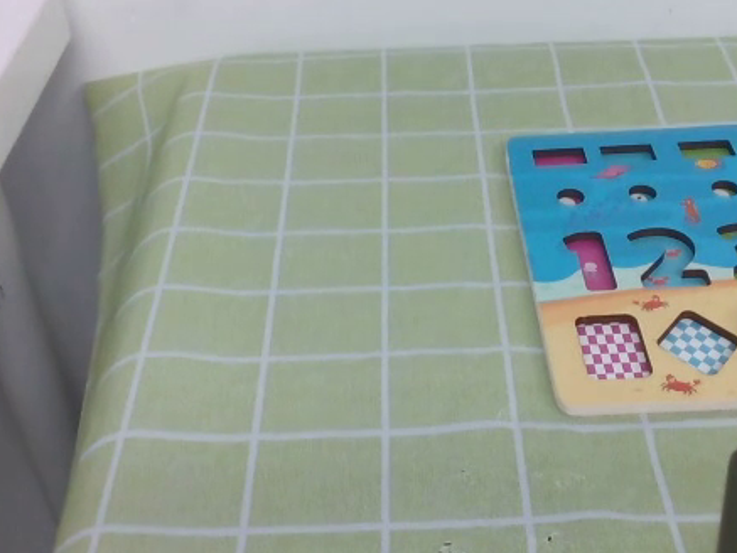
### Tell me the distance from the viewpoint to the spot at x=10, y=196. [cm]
It's roughly 65.7 centimetres from the lens.

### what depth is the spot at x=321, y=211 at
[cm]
47.2 centimetres or so.

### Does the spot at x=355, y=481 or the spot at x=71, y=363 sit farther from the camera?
It would be the spot at x=71, y=363.

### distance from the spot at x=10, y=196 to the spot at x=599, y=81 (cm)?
That's roughly 36.9 centimetres.

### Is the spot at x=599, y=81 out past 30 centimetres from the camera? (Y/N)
Y

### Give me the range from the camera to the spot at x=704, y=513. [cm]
Roughly 34.1 centimetres.

